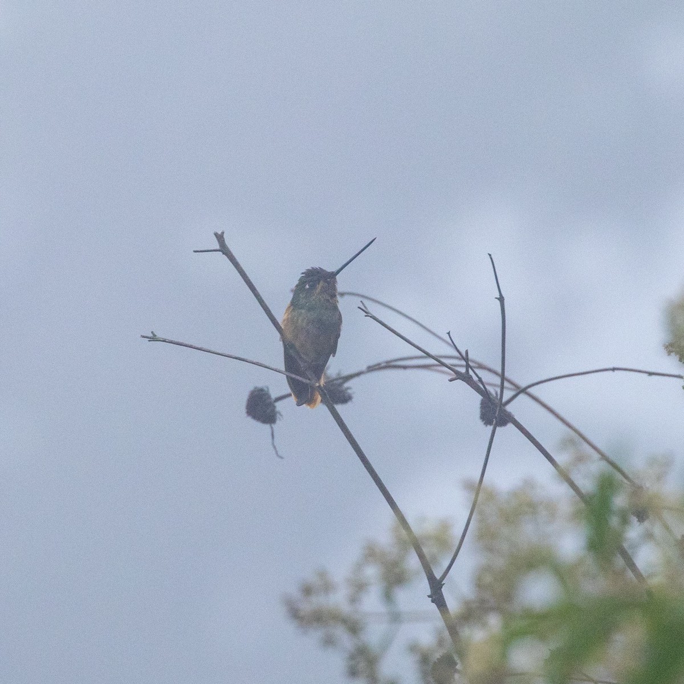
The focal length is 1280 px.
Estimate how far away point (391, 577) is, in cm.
60.7
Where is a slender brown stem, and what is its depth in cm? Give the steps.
Location: (371, 472)
Opposite edges: (221, 232), (457, 650)
Size in the image = sqrt((457 - 221)**2 + (650 - 232)**2) = 480 px
Physical size ~ 23.6 cm
Distance = focal length * physical size / size in the image = 1280 * 23.6 / 480 = 62.9 cm
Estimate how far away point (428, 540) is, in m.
0.632
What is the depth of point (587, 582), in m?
0.409
